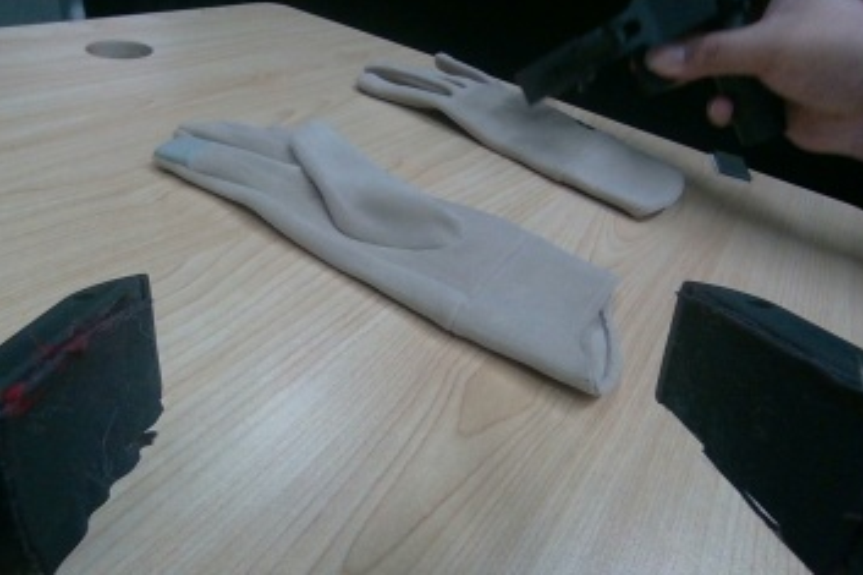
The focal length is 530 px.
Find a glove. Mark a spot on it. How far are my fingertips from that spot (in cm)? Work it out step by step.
Where the fingertips would meet: at (404, 317), depth ≈ 11.4 cm
Glove: at (529, 133), depth ≈ 36.3 cm
Ahead = object depth − fingertip depth = 36.3 − 11.4 = 24.9 cm
Right of the fingertips ≈ 10.7 cm
Down from the fingertips ≈ -10.9 cm
Straight-line distance = √(ahead² + right² + down²) = √(24.9² + 10.7² + (-10.9)²) = 29.2 cm
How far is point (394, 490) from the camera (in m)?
0.15
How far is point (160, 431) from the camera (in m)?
0.16
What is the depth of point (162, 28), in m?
0.48
